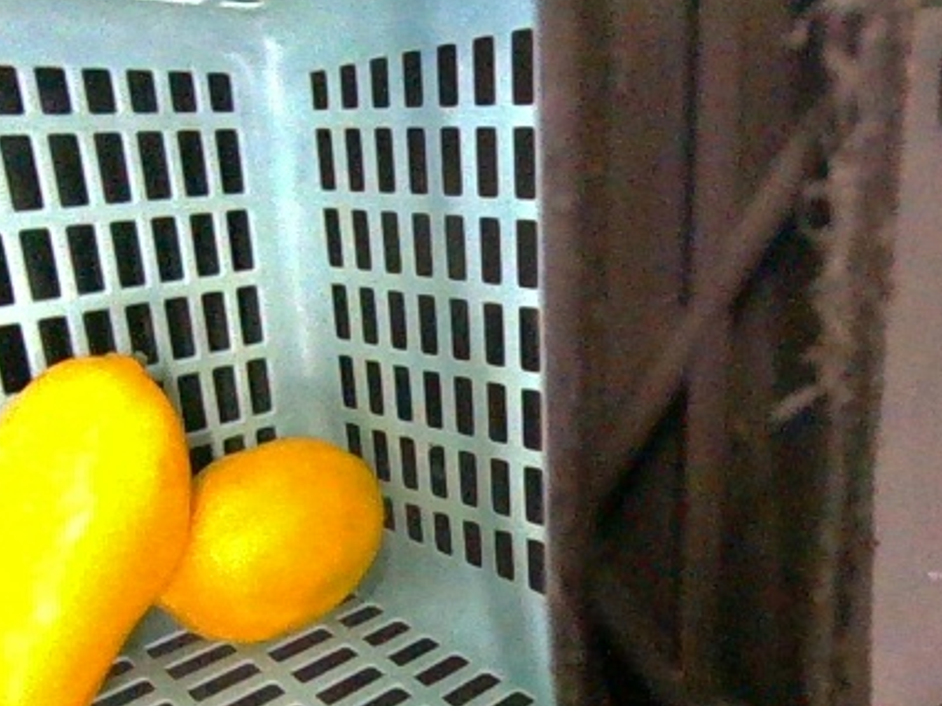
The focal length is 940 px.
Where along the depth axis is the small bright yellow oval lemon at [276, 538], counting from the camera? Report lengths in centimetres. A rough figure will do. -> 31 cm
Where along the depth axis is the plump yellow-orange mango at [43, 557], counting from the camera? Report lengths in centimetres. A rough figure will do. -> 27 cm
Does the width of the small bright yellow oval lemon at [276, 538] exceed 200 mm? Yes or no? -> No
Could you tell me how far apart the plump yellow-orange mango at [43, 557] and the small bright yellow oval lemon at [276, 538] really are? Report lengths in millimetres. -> 71 mm
